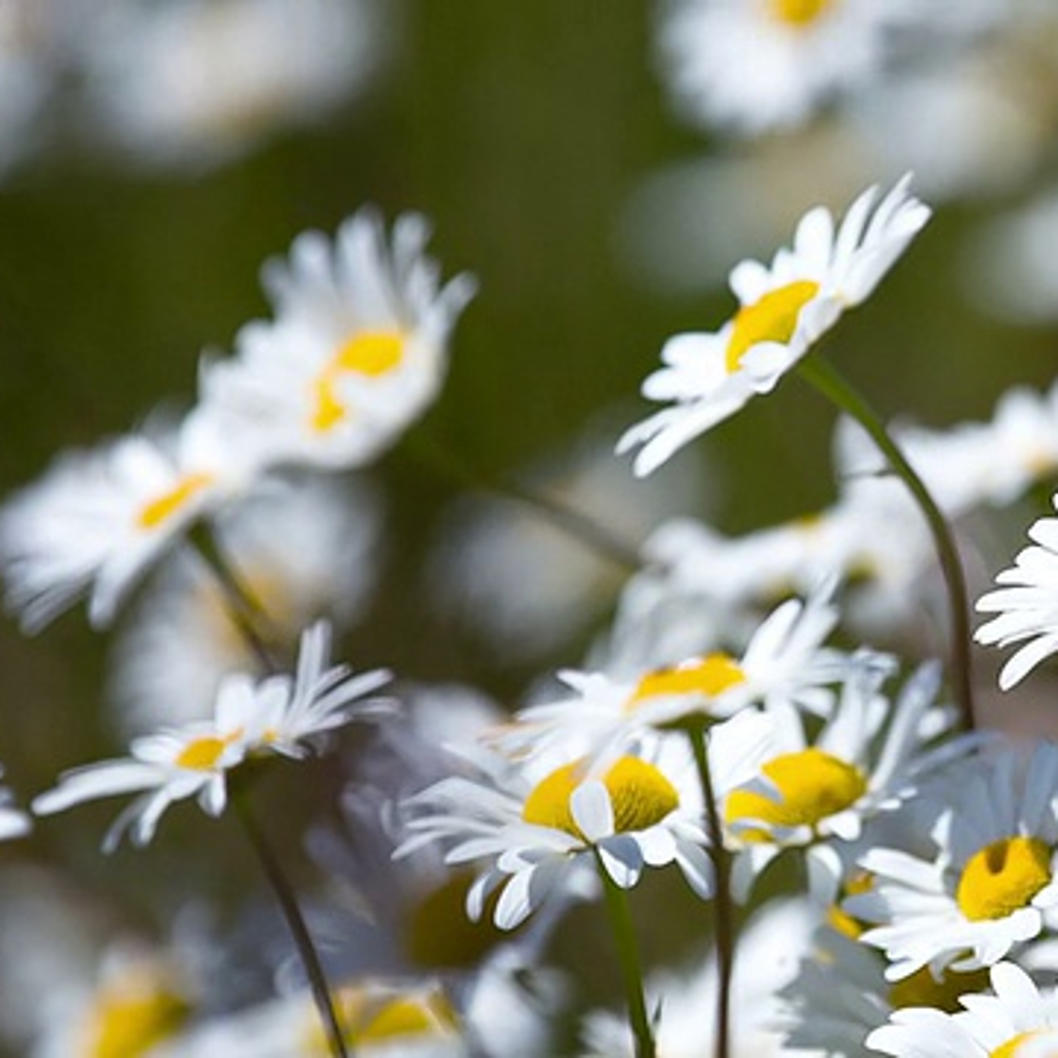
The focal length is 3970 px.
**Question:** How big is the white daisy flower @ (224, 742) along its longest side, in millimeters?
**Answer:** 50 millimeters

